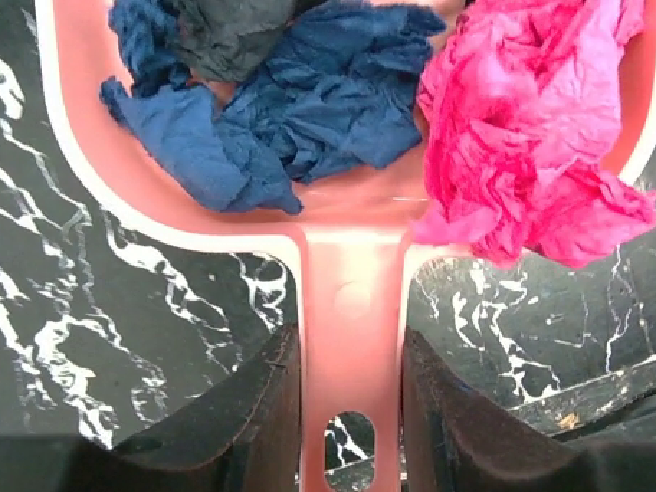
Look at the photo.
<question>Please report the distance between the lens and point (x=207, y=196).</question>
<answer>13.7 cm</answer>
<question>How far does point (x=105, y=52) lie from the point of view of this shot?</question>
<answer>14.4 cm</answer>
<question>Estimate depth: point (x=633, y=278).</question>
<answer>32.4 cm</answer>
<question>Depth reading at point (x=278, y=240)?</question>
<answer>13.0 cm</answer>
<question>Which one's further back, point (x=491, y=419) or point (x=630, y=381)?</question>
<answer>point (x=630, y=381)</answer>
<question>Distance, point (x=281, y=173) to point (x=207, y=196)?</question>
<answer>1.9 cm</answer>
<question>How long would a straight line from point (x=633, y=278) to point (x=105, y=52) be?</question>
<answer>30.5 cm</answer>
